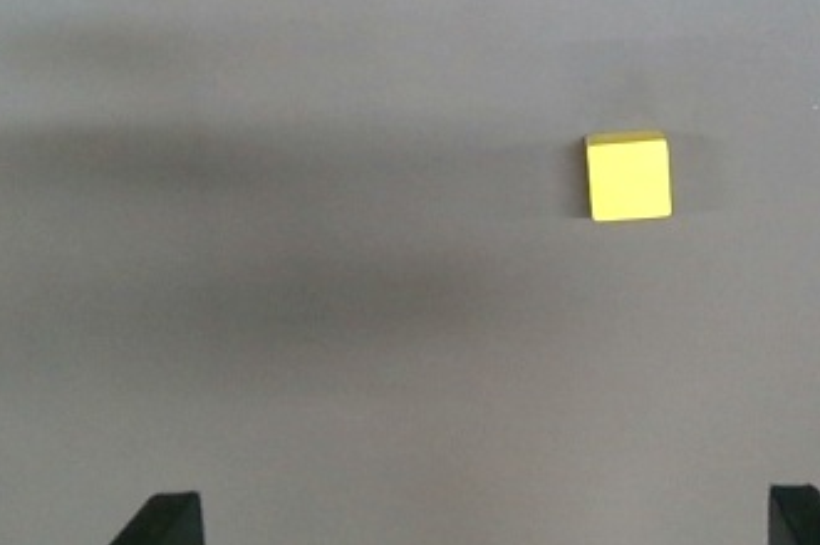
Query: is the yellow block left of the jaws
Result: No
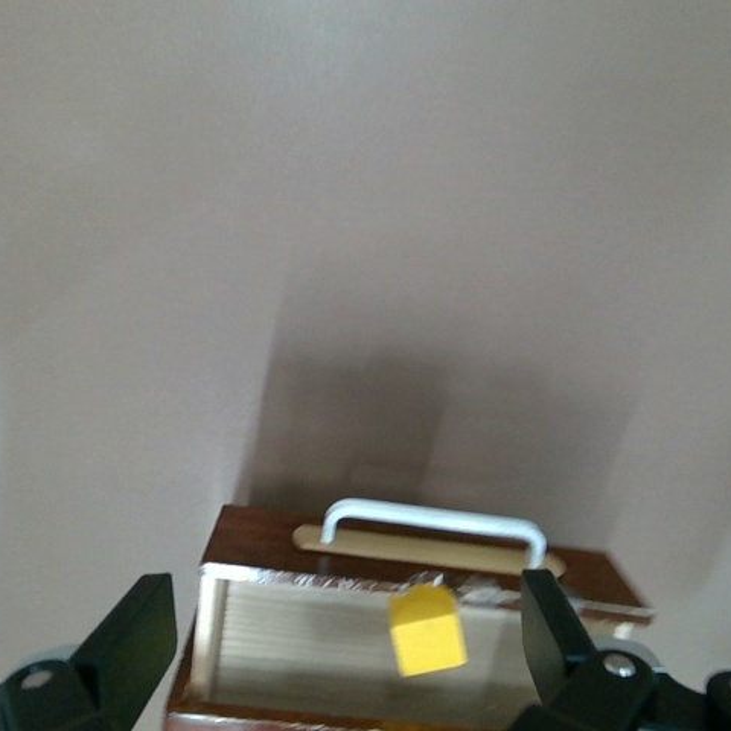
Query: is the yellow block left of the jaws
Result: No
